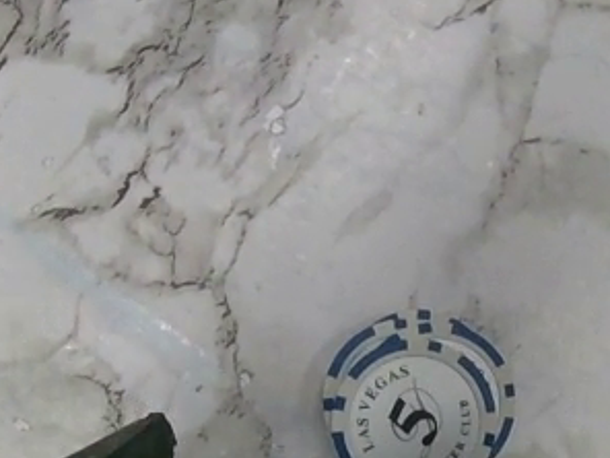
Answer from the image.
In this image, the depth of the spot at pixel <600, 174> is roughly 220 mm.
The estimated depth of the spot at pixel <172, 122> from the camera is 218 mm.
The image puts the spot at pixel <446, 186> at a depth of 218 mm.
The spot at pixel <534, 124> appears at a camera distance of 221 mm.
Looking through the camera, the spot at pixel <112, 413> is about 206 mm away.
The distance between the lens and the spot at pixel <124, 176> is 216 mm.
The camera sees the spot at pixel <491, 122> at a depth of 221 mm.
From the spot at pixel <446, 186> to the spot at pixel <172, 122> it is 72 mm.
